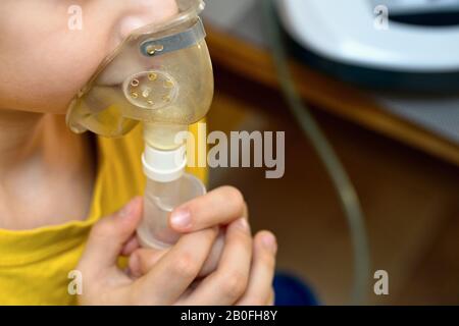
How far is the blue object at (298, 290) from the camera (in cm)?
83.5
